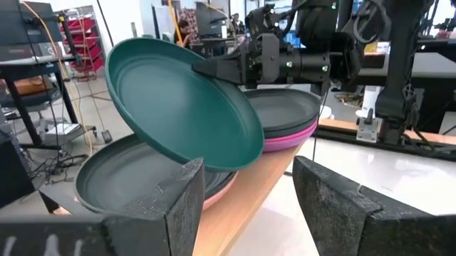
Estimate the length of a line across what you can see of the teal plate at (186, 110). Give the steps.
Real size ~ 18.9 cm
Opposite edges: (113, 48), (249, 164)
Size in the image = sqrt((249 - 113)**2 + (164 - 48)**2) = 179 px
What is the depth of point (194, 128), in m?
0.282
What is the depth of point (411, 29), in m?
0.484
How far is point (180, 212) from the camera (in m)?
0.070
